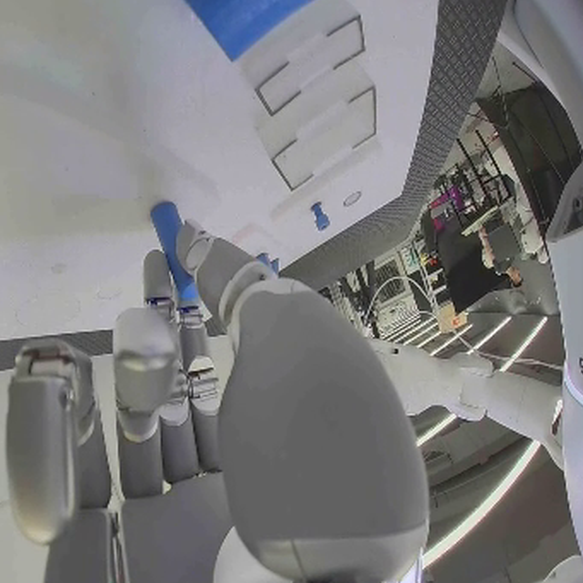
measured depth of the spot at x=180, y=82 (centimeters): 8
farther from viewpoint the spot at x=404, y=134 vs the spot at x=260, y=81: spot at x=404, y=134
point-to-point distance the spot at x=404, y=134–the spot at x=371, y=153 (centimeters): 4
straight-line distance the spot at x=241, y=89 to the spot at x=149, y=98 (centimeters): 4
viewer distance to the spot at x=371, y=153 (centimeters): 19
